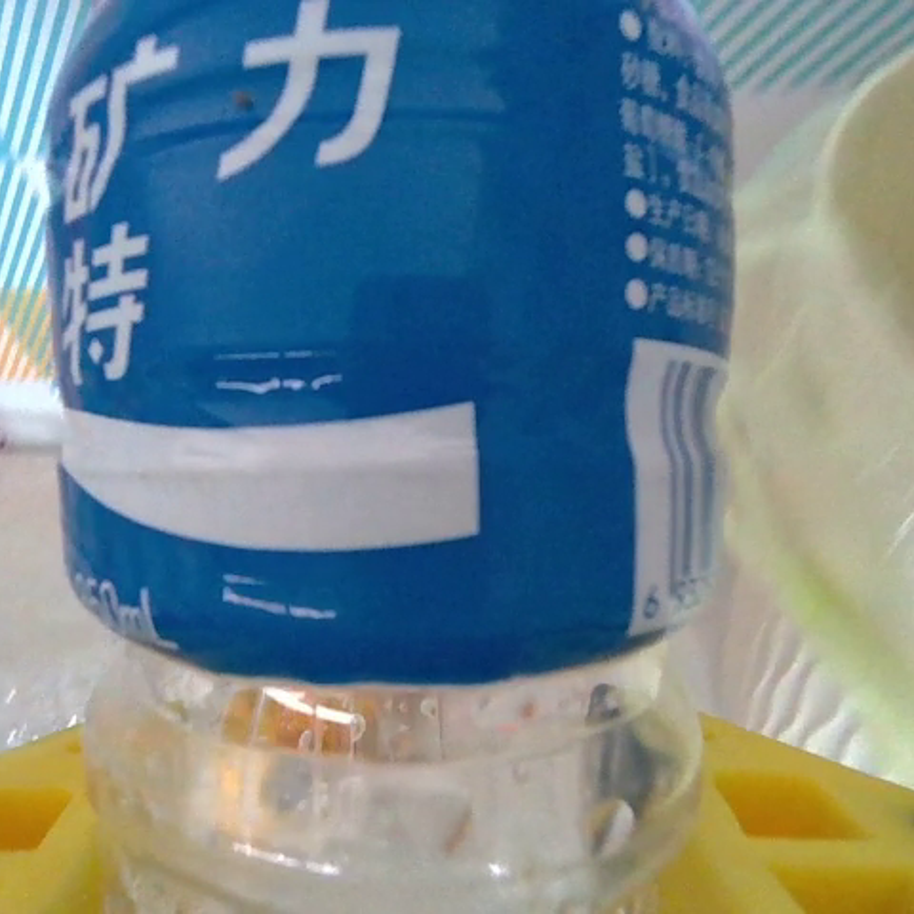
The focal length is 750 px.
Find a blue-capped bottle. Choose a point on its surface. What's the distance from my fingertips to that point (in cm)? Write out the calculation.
Where the fingertips would meet: at (383, 741), depth ≈ 9.3 cm
Blue-capped bottle: at (391, 258), depth ≈ 5.6 cm
Ahead = object depth − fingertip depth = 5.6 − 9.3 = -3.7 cm
Right of the fingertips ≈ 0.0 cm
Down from the fingertips ≈ -5.0 cm
Total distance = √(ahead² + right² + down²) = √((-3.7)² + 0.0² + (-5.0)²) = 6.2 cm
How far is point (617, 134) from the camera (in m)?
0.06
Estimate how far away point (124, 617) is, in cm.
6.6
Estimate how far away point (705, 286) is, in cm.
6.8
